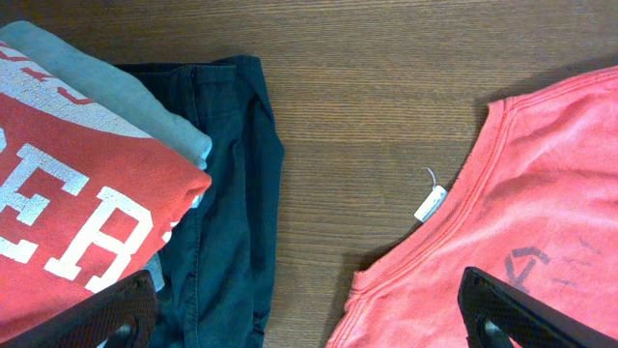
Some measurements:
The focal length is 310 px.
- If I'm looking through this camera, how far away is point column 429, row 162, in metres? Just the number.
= 0.256
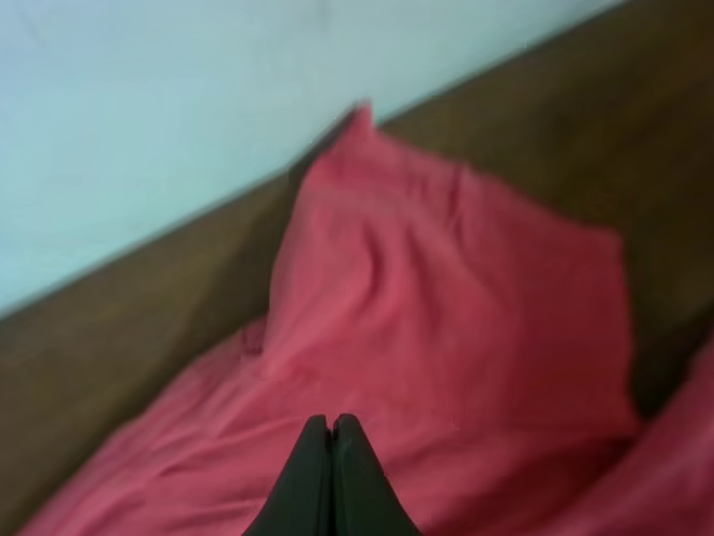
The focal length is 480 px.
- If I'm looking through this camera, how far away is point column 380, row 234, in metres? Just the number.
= 0.277
